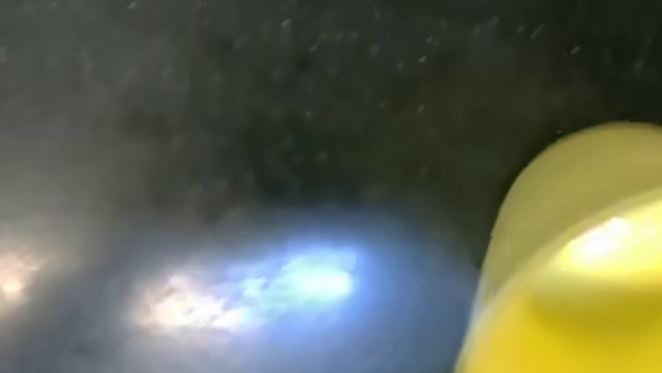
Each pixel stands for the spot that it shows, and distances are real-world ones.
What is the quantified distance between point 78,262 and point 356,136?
2.72 inches

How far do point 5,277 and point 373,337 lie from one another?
0.281 feet

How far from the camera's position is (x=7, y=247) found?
0.527 feet

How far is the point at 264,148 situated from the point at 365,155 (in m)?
0.023

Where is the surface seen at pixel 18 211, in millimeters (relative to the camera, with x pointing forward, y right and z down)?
(159, -67, 6)

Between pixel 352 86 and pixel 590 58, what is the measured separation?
2.29 inches

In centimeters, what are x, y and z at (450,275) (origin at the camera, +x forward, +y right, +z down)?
(17.2, 3.1, 2.2)

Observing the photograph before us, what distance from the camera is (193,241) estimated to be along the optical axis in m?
0.164

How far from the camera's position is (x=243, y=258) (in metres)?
0.166

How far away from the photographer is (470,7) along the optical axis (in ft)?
0.524

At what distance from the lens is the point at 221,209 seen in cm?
16.4

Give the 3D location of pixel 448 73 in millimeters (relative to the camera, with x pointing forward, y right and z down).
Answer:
(162, 28, -26)

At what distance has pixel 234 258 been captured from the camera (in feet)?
0.545

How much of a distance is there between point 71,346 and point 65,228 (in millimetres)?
28

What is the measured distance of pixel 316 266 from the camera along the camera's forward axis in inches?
6.65

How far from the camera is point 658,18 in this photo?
6.47 inches

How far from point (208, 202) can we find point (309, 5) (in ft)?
0.162

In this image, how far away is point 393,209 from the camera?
0.168 meters
